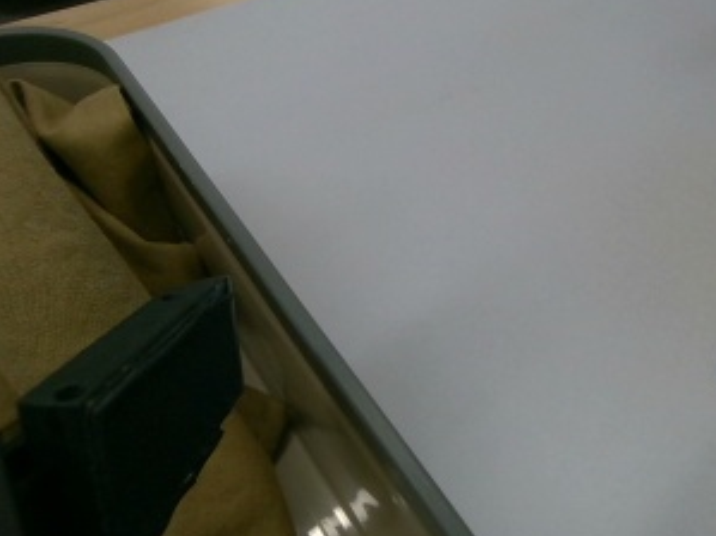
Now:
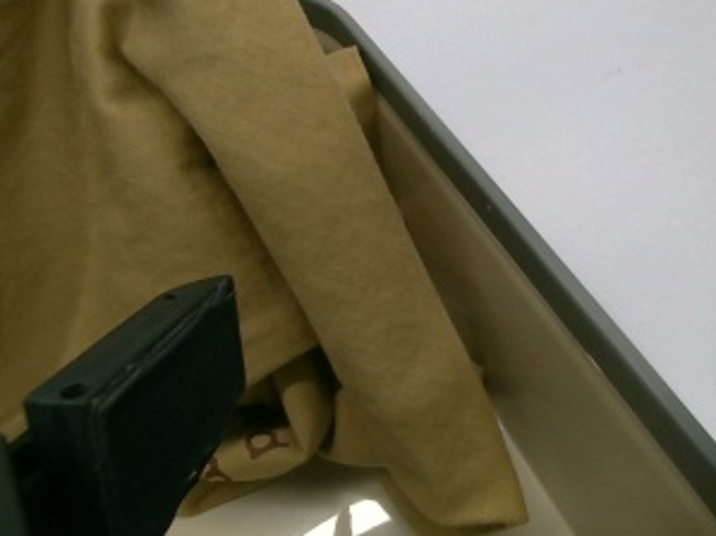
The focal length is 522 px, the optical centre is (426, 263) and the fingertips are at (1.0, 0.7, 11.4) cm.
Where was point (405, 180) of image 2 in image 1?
[187, 219]
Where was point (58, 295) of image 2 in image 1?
out of view
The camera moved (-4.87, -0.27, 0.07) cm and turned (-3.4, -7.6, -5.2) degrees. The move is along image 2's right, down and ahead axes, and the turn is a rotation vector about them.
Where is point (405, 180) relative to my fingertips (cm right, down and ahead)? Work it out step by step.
Match in image 1: (187, 219)
Lens distortion: small
With the camera's turn undone = (187, 219) rotated by (3.4, 7.6, 5.2) degrees = (271, 173)
Parallax in x = 271 − 405 = -134 px
Pixels from centre = 271 − 426 = -155 px
Depth = (focal length × move right − pixels from centre × move ahead) ÷ parallax = (522 × (-4.87) − (-155) × 0.07) ÷ (-134) = (-2542.14 − (-10.85)) ÷ (-134) = -2531.29 ÷ (-134) = 18.9 cm
Right of the camera = (x − centre x) × depth ÷ focal length = (405 − 426) × 18.9 ÷ 522 = -0.8 cm
Down from the camera = (y − centre y) × depth ÷ focal length = (180 − 263) × 18.9 ÷ 522 = -3.0 cm
From the fingertips = (right, down, depth) − fingertips = (-0.8, -3.0, 18.9) − (1.0, 0.7, 11.4) = (-1.8, -3.7, 7.5) cm
Between the fingers? no
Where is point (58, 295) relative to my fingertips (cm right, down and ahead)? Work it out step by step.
Match in image 1: out of view, so can't triangulate
Depth by eye ≈ 13.8 cm
Right of the camera = (x − centre x) × depth ÷ focal length = (58 − 426) × 13.8 ÷ 522 = -9.7 cm
Down from the camera = (y − centre y) × depth ÷ focal length = (295 − 263) × 13.8 ÷ 522 = 0.8 cm
From the fingertips = (right, down, depth) − fingertips = (-9.7, 0.8, 13.8) − (1.0, 0.7, 11.4) = (-10.7, 0.1, 2.4) cm
Between the fingers? no
